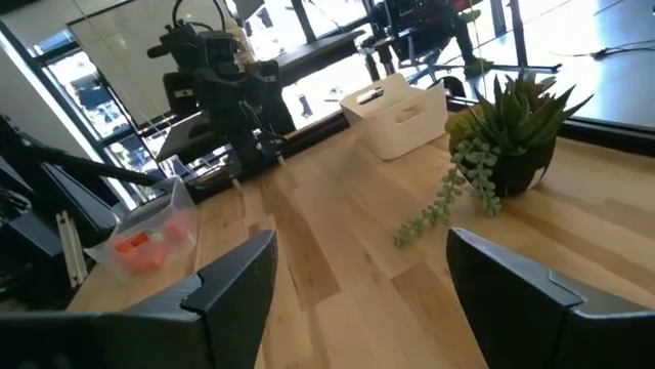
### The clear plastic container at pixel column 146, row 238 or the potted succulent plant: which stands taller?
The potted succulent plant

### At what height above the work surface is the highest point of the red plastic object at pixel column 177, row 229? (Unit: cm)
About 5.9 cm

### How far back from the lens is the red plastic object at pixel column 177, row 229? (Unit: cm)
About 51.2 cm

